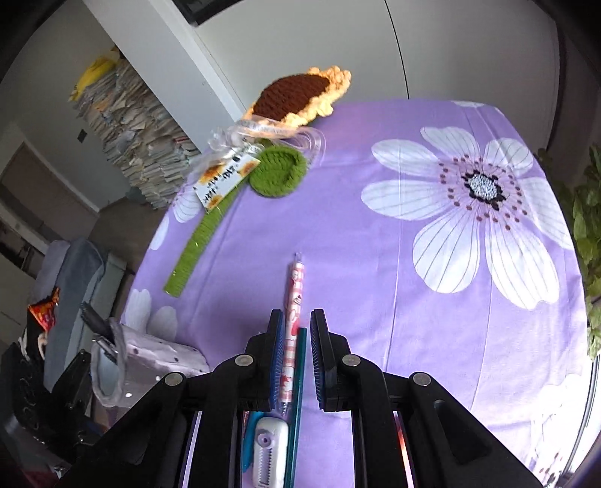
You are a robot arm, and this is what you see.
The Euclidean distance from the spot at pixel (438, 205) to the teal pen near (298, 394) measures 0.20 m.
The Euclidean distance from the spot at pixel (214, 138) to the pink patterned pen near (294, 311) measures 0.31 m.
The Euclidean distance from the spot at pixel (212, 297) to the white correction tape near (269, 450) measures 0.16 m.
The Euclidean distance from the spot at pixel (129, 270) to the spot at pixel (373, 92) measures 1.65 m.
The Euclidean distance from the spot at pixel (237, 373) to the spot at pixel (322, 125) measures 0.35 m.
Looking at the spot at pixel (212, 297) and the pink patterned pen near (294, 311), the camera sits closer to the pink patterned pen near (294, 311).
